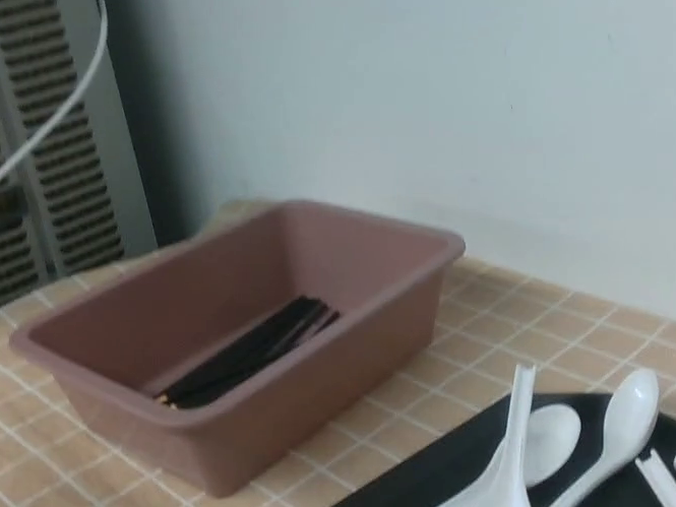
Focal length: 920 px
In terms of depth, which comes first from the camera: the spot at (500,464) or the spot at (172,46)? the spot at (500,464)
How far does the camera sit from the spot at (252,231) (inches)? roughly 32.0 in
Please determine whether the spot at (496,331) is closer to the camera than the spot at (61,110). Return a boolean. true
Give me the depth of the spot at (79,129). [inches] roughly 48.7 in
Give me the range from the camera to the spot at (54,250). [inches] roughly 49.0 in
